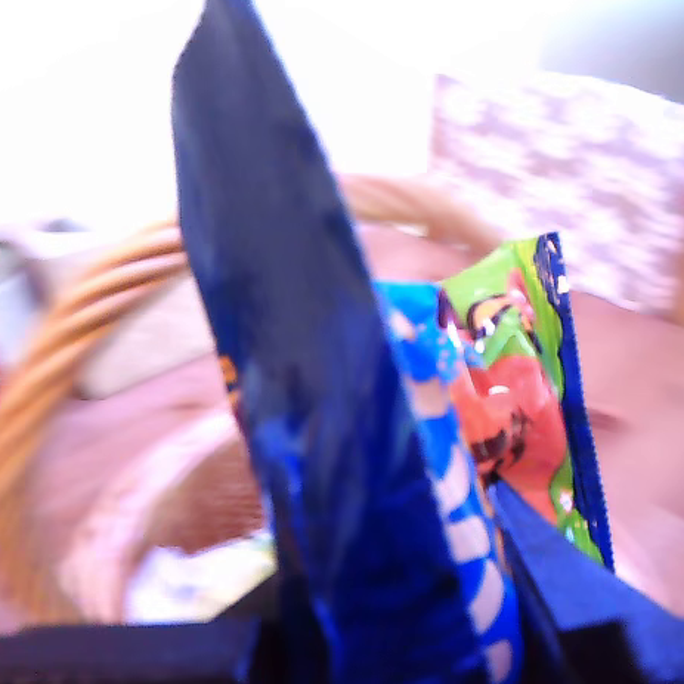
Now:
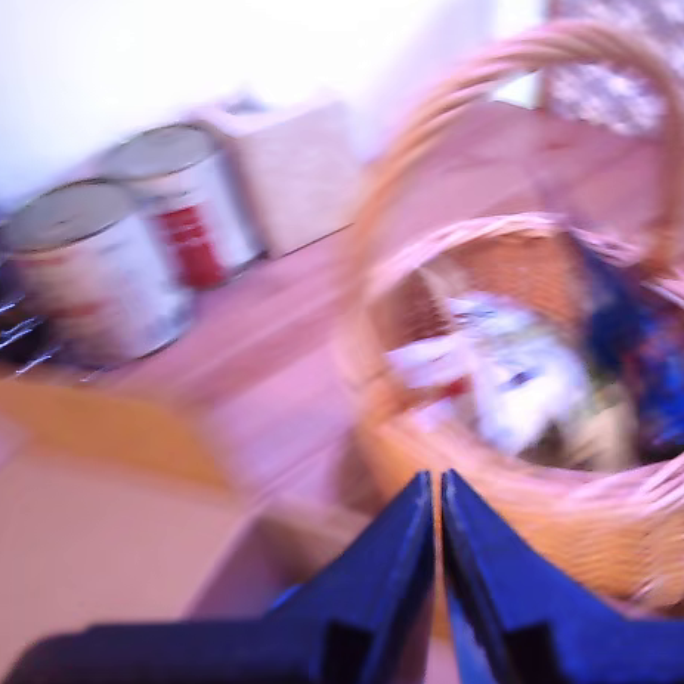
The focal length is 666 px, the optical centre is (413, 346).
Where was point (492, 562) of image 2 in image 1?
on the gripper
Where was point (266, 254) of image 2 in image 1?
[81, 397]
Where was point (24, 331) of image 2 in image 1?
out of view
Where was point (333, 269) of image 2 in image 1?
[161, 417]
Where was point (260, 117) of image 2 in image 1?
[72, 239]
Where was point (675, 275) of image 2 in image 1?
hidden
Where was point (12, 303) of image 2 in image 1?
out of view
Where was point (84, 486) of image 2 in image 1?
out of view
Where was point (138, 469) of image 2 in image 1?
out of view
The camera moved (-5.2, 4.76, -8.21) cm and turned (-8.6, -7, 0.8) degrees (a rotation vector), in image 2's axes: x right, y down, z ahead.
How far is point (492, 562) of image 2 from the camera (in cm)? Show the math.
In image 1: it moves with the camera, so can't triangulate
Depth by eye ~ 9.3 cm
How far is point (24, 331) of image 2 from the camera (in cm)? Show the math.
In image 1: out of view, so can't triangulate
Depth by eye ~ 49.7 cm
